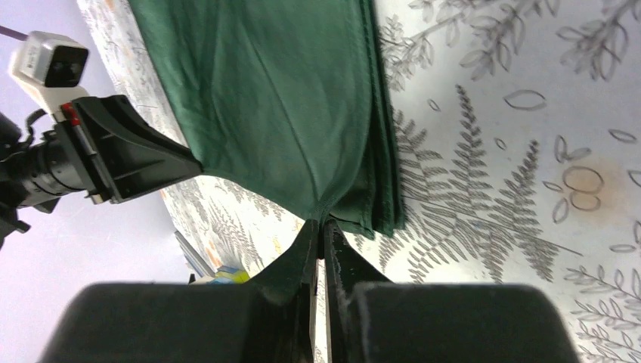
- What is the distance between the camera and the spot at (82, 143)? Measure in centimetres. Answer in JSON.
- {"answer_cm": 29.5}
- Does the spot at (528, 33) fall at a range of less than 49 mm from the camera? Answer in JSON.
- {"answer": false}
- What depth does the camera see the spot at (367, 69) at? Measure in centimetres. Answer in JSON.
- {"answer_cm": 12.6}
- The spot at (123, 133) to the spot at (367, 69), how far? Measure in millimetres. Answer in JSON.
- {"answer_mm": 264}
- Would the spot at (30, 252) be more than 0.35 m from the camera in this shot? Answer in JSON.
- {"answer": true}
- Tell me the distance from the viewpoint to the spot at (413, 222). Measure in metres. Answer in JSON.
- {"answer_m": 0.147}
